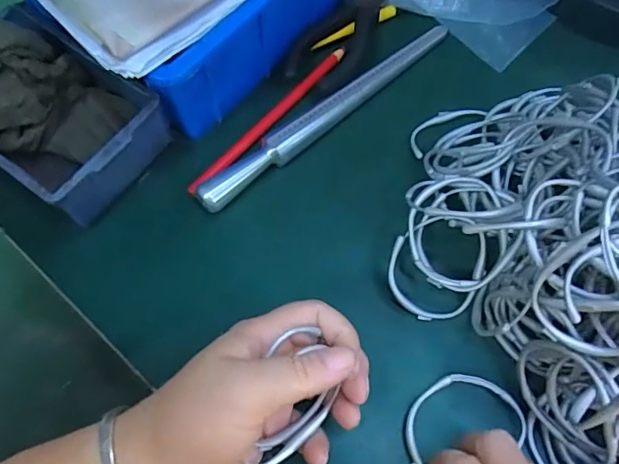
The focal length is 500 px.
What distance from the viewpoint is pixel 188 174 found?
0.359 meters

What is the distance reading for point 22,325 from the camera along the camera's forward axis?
43.83 inches

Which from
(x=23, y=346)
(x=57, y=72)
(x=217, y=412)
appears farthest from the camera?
(x=23, y=346)

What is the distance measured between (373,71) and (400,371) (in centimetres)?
21.9

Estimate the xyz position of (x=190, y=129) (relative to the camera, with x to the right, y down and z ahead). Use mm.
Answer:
(-85, -74, 363)

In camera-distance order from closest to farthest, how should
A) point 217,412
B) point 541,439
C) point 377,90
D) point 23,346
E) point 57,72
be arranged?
1. point 217,412
2. point 541,439
3. point 57,72
4. point 377,90
5. point 23,346

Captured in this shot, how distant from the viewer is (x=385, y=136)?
0.377m

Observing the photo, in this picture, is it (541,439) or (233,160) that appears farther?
(233,160)

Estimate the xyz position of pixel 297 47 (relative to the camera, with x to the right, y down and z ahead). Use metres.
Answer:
(-0.009, -0.139, 0.379)

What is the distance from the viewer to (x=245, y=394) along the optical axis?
0.208 meters

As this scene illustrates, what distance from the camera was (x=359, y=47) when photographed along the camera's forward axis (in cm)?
38.9

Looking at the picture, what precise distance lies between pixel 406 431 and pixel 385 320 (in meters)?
0.067

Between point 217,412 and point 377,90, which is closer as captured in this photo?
point 217,412

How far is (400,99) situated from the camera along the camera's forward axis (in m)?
0.386

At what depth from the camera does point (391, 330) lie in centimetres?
32.1

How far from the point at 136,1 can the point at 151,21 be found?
0.043ft

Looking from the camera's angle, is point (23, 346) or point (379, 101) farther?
point (23, 346)

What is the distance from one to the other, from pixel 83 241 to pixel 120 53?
0.428 feet

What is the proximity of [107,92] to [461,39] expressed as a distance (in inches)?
10.95

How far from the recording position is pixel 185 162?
36.2 centimetres

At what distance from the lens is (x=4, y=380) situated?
1088mm

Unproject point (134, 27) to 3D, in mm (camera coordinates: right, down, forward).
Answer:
(-100, -116, 287)

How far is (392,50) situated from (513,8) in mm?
112
